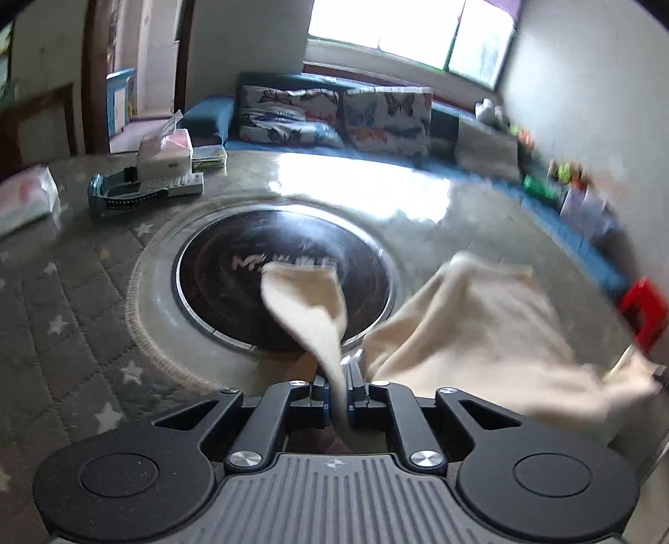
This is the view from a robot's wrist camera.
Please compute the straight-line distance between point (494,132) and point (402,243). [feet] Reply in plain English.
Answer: Approximately 7.2 ft.
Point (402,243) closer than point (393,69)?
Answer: Yes
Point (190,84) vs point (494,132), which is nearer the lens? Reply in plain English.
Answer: The closer one is point (190,84).
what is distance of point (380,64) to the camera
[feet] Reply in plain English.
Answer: About 6.9 ft from the camera.
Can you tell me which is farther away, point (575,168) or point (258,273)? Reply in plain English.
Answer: My answer is point (575,168).
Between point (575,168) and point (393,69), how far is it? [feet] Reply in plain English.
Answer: Just about 5.6 ft.
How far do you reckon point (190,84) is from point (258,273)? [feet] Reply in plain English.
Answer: About 6.6 ft apart.
